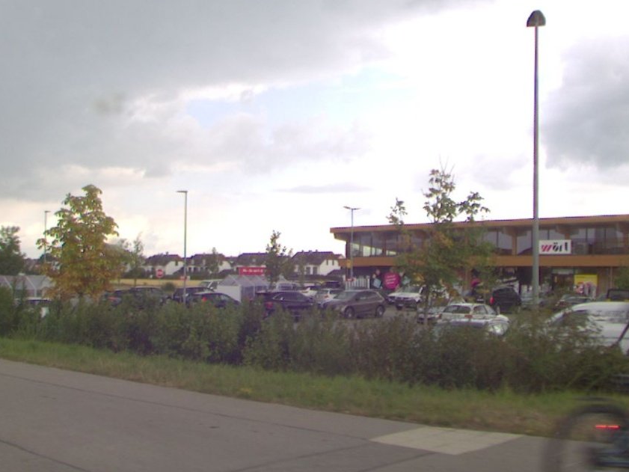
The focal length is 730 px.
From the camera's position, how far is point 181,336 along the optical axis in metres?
14.4

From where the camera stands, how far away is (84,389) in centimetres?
907

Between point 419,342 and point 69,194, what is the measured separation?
15.1 meters

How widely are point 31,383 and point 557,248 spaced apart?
208 feet

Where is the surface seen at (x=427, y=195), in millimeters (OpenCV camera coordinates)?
(2265, -772, 14883)

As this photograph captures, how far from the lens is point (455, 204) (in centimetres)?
1457

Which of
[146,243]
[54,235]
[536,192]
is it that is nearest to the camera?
[536,192]

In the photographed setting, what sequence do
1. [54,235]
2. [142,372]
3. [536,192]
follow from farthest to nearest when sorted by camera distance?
[54,235] > [536,192] > [142,372]

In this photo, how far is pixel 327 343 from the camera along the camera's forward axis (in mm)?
12308

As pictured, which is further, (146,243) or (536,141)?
(146,243)

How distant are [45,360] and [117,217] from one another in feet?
42.7

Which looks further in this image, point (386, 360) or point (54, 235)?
point (54, 235)

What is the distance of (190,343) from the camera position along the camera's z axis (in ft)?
46.4

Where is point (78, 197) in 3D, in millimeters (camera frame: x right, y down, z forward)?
(-7551, -1188, 23274)

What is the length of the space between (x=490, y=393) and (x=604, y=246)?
2640 inches

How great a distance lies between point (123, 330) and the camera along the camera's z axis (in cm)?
1618

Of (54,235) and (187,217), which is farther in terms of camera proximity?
(187,217)

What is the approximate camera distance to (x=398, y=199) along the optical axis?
13.8m

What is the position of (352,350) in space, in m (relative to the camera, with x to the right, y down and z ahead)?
(0.71, 2.08, 13.88)

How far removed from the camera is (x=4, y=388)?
8906 millimetres

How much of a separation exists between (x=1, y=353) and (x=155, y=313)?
4.24m

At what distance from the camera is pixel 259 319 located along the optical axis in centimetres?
1624

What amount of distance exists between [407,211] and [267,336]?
367cm
